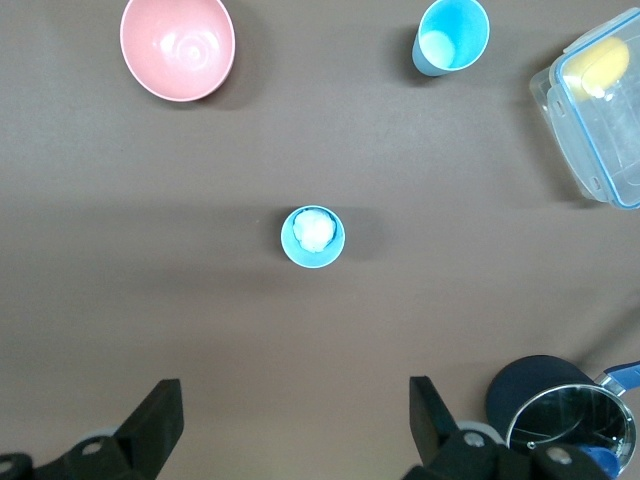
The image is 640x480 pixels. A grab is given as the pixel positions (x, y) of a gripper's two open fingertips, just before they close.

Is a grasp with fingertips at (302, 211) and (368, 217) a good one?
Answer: No

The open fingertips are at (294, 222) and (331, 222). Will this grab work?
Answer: No

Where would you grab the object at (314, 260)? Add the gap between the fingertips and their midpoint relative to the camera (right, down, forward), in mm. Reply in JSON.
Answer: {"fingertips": [[278, 243], [345, 248]], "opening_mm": 90, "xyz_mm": [-14, 6, 527]}

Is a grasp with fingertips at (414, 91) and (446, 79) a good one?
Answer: No

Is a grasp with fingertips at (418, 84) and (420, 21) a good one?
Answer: No

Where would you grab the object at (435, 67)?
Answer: [[415, 72], [431, 56]]

